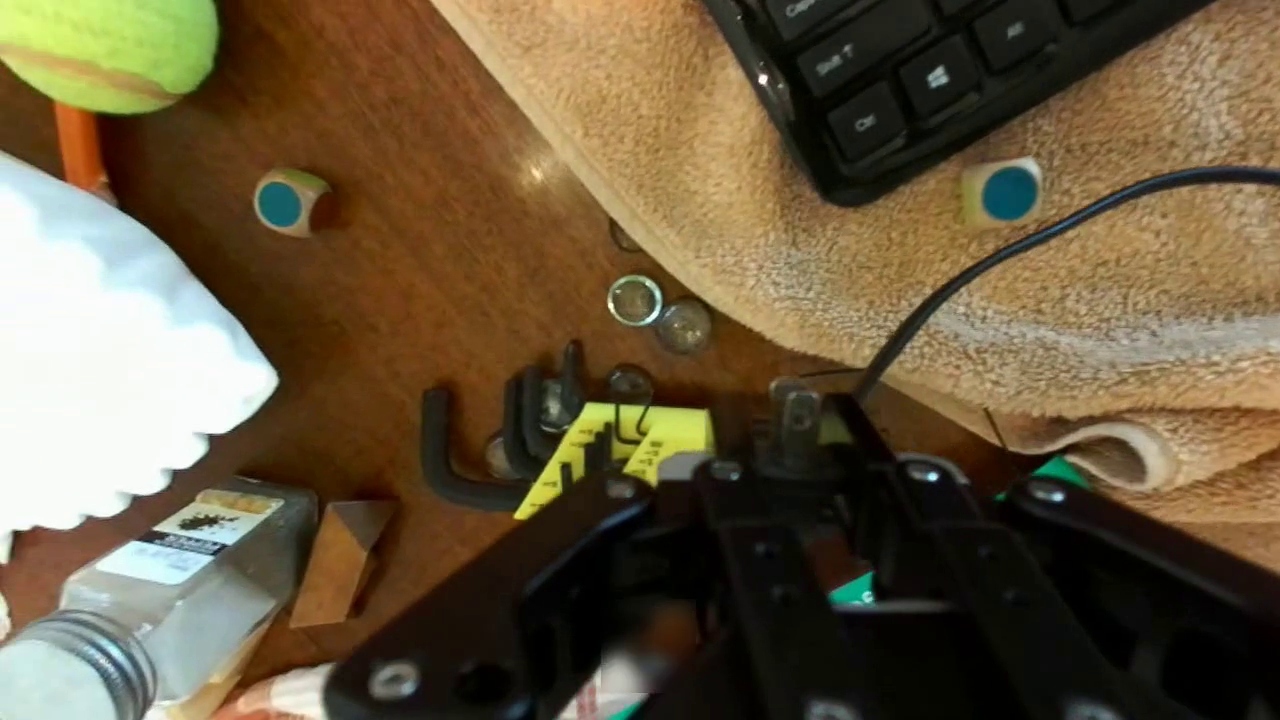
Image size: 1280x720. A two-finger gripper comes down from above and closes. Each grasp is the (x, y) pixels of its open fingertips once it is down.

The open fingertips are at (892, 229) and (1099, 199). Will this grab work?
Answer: Yes

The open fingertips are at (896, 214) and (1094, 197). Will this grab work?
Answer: Yes

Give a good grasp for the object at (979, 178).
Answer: [[926, 206], [1059, 181]]

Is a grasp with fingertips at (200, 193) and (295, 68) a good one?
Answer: No

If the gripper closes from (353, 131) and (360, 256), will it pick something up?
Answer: No

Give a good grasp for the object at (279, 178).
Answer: [[294, 138], [322, 261]]

